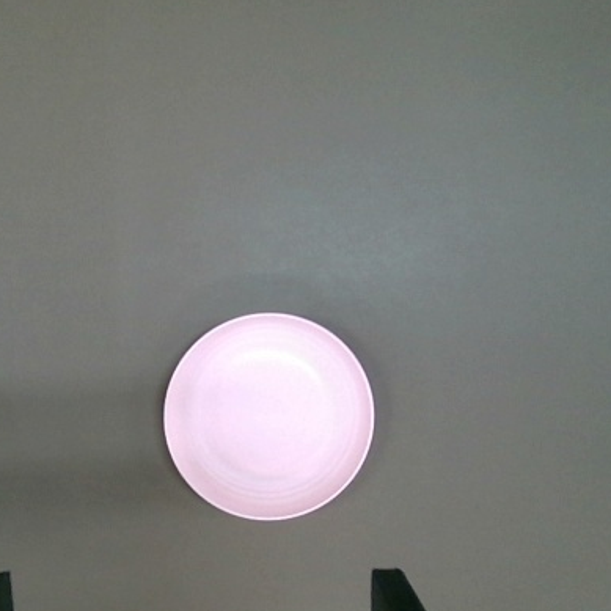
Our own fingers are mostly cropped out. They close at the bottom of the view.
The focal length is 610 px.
how much further does the gripper need to advance to be level with the pink plate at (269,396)
Use cm.
Roughly 41.8 cm
Left/right offset of the pink plate with respect to the end effector? Use cm.
Right 4.9 cm
